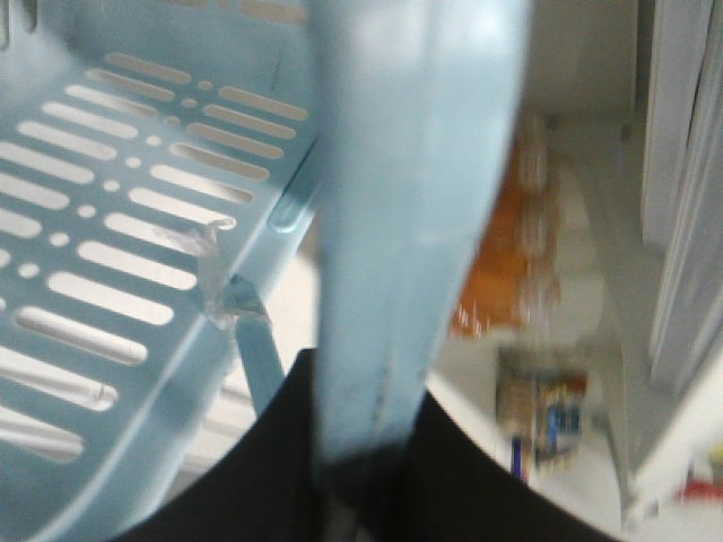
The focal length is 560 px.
Relative to the camera, the point at (372, 392) sits at a depth of 95 mm.
Between the point at (19, 133) and the point at (205, 190), the distance is 102 mm.
Comparing how far the point at (343, 521) and the point at (205, 190) are from the camera, the nearer is the point at (343, 521).
Given the point at (190, 24) and the point at (55, 479), the farther one from the lens is the point at (190, 24).
The point at (19, 133) sits 294 mm from the camera.
